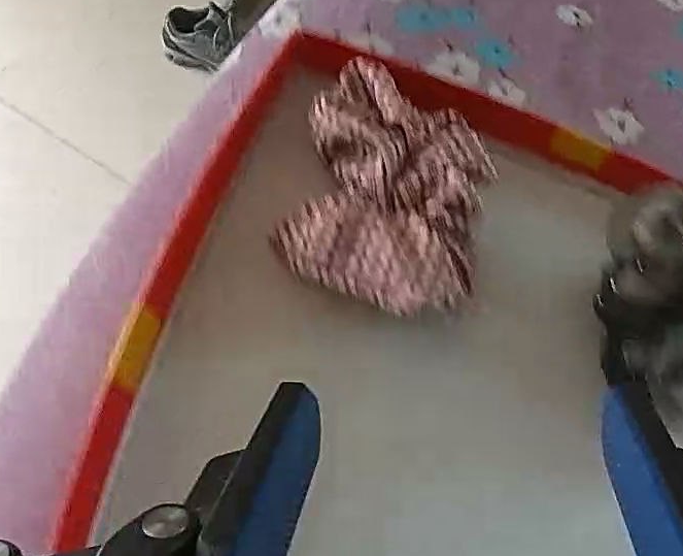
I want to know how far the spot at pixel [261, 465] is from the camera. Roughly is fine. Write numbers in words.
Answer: Nine centimetres
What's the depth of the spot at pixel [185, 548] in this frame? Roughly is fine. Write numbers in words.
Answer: Eight centimetres
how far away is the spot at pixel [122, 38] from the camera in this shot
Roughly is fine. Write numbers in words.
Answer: One hundred twenty-two centimetres
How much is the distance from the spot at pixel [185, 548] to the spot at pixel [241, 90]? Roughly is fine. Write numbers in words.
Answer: Twenty-three centimetres
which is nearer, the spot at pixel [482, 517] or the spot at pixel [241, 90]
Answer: The spot at pixel [482, 517]
